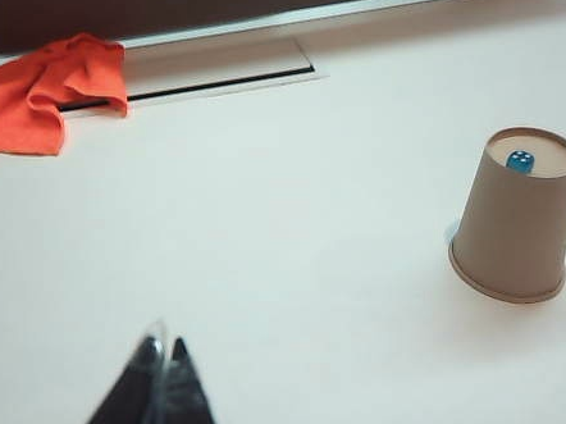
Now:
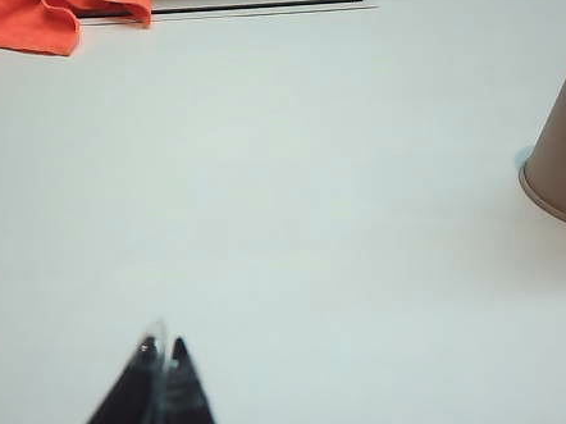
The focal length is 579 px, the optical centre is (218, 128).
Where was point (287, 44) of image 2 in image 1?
[251, 124]
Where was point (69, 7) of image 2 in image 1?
[52, 102]
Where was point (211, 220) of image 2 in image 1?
[195, 321]
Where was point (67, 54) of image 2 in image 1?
[55, 153]
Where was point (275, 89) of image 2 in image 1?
[243, 175]
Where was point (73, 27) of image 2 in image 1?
[58, 123]
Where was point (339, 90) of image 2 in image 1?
[298, 172]
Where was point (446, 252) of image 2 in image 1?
[389, 335]
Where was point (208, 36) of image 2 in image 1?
[180, 121]
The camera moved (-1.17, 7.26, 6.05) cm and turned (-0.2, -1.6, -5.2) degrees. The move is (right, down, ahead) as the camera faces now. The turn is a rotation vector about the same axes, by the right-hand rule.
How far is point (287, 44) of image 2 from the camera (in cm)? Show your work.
In image 1: (251, 124)
Lens distortion: small
Corrected for the turn = (251, 124) rotated by (0.2, 1.6, 5.2) degrees = (268, 126)
Parallax in y = 126 - 44 = 82 px
Pixels from centre = 126 - 128 = -2 px
Depth = (focal length * move down - pixels from centre * move ahead) / parallax = (579 * 7.26 - (-2) * 6.05) / 82 = (4203.54 - (-12.1)) / 82 = 4215.64 / 82 = 51.4 cm
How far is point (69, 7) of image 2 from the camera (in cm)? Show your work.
In image 1: (52, 102)
Lens distortion: small
Corrected for the turn = (52, 102) rotated by (0.2, 1.6, 5.2) degrees = (72, 86)
Parallax in y = 86 - 7 = 79 px
Pixels from centre = 86 - 128 = -42 px
Depth = (focal length * move down - pixels from centre * move ahead) / parallax = (579 * 7.26 - (-42) * 6.05) / 79 = (4203.54 - (-254.1)) / 79 = 4457.64 / 79 = 56.4 cm
